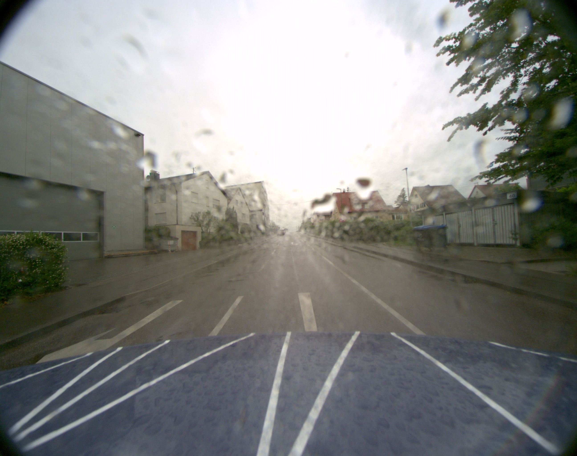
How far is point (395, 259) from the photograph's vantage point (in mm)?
9538

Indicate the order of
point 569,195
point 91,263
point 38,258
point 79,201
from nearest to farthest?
point 38,258
point 569,195
point 91,263
point 79,201

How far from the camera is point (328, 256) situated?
38.9ft

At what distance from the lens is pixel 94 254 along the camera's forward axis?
48.5ft

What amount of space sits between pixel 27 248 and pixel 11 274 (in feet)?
2.19

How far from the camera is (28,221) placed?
11805 millimetres

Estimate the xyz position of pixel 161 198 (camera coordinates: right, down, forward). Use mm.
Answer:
(-16459, -4145, 26052)

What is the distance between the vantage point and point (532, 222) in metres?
7.95

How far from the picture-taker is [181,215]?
24.6 m

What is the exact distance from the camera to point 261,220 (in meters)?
57.5

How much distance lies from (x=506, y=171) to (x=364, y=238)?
1474cm

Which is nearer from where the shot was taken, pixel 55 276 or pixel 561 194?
pixel 55 276

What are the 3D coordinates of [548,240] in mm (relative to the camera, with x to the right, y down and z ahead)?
(8940, 353, 7001)

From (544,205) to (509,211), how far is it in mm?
1125

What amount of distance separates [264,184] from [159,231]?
4933cm

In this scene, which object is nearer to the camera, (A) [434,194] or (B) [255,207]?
(A) [434,194]

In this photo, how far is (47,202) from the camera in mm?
12588

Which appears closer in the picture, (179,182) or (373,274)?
(373,274)

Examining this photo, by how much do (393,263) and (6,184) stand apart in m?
20.6

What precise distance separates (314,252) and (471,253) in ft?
26.7

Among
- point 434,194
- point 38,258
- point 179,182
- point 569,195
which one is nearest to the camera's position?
point 38,258

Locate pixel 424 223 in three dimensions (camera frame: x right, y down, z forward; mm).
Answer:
(8740, -417, 13120)

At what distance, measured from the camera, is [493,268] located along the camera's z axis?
6.61 meters
